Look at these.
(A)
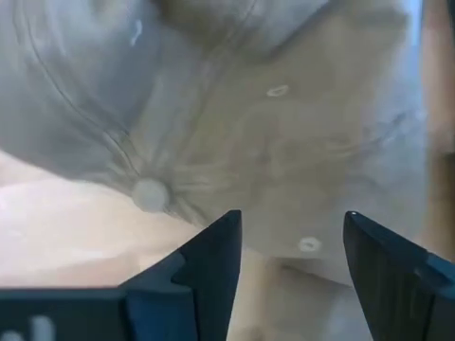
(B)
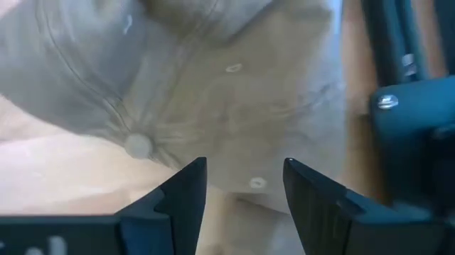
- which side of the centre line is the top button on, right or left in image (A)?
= left
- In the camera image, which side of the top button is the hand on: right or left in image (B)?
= right
